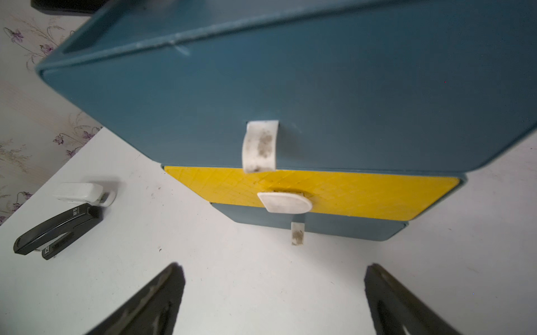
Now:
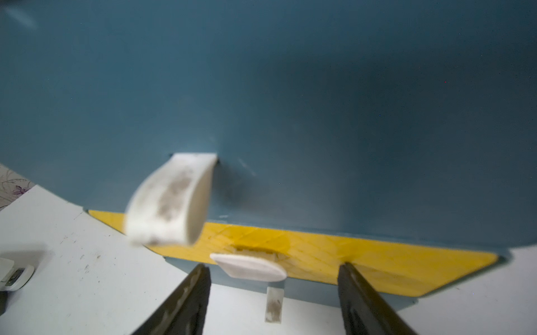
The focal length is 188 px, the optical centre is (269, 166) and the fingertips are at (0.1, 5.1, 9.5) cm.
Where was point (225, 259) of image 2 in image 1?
[268, 196]
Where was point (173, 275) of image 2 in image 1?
[218, 210]
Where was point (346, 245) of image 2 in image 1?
[356, 181]
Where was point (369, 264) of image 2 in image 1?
[373, 196]
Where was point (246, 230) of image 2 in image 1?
[285, 174]
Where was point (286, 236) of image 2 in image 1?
[313, 177]
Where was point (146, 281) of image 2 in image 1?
[198, 210]
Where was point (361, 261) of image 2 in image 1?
[367, 194]
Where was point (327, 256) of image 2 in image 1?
[342, 192]
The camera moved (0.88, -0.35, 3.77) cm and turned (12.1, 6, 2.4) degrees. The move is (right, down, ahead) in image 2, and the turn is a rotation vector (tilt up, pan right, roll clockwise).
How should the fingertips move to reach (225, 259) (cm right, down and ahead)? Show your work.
Same point in image 1: (268, 196)
Lens distortion: small, but non-square pixels can throw off triangulation
Depth ~ 10.1 cm
Right of the camera ~ -2.3 cm
Down from the camera ~ 4.7 cm
Offset = (right, down, depth) - fingertips = (-2.3, 4.7, 10.1) - (0.1, 5.1, 9.5) = (-2.4, -0.4, 0.6) cm
Would closing now pinch that exact spot? maybe
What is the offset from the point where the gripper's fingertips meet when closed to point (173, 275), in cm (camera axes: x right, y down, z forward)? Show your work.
Same point in image 1: (218, 210)
Lens distortion: small, but non-square pixels can throw off triangulation
Depth ~ 21.5 cm
Right of the camera ~ -10.9 cm
Down from the camera ~ 11.6 cm
Offset = (right, down, depth) - fingertips = (-10.9, 11.6, 21.5) - (0.1, 5.1, 9.5) = (-11.0, 6.5, 12.0) cm
Would closing now pinch that exact spot? no
